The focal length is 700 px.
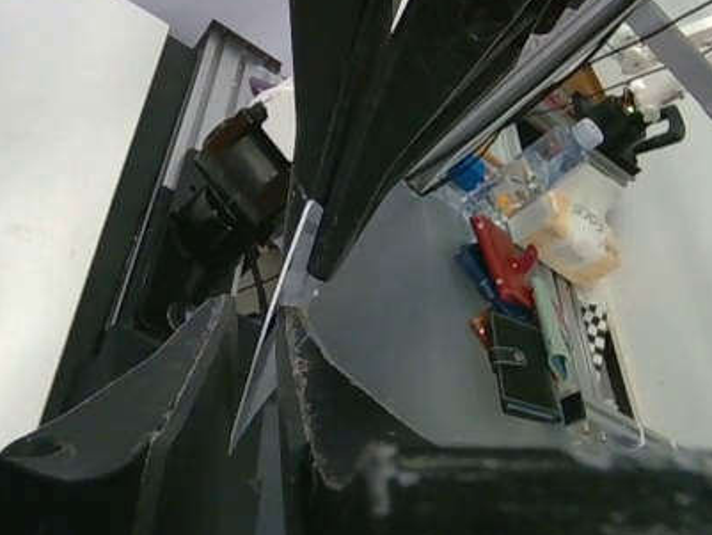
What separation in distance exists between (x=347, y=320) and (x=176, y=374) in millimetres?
550

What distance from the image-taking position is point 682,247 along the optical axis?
2450 mm

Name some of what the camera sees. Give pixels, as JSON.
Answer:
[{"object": "card", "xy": [267, 358]}]

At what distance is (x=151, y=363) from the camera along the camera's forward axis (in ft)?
0.34

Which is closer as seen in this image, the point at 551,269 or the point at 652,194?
the point at 551,269

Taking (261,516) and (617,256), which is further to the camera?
(617,256)

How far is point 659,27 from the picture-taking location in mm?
723

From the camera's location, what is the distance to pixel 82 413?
8.5 cm

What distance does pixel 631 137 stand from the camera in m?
1.45

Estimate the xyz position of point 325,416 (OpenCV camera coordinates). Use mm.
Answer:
(-4, 18, 87)

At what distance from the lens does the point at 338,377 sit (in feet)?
0.34

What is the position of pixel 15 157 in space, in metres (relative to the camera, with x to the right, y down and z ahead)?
(-0.256, -0.083, 0.497)

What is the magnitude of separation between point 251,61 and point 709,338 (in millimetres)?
1935

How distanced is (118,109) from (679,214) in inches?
91.66

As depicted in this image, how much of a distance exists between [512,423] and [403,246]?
213mm

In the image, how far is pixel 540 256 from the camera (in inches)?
36.40

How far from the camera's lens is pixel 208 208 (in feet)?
1.71

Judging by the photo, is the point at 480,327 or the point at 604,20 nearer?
the point at 604,20
